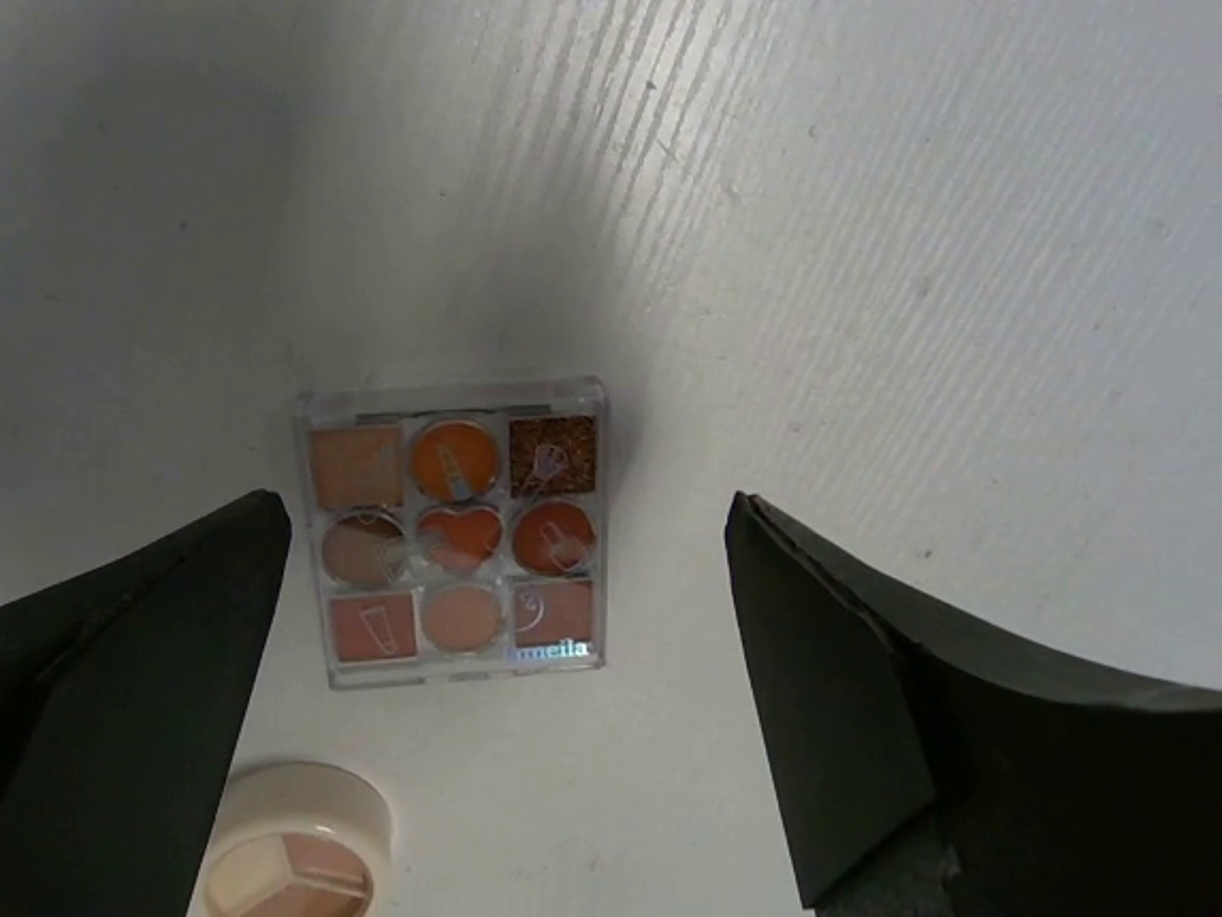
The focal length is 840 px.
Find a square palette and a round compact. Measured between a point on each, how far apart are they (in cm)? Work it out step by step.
Square palette: at (457, 536), depth ≈ 18.7 cm
Round compact: at (295, 856), depth ≈ 20.6 cm
Gap in the image plane ≈ 9.3 cm
Depth gap = 20.6 - 18.7 = 1.9 cm
Total distance = sqrt(gap in the image plane^2 + depth gap^2) = sqrt(9.3^2 + 1.9^2) = 9.5 cm
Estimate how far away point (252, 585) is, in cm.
13.4
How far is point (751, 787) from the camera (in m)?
0.235
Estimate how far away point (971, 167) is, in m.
0.172
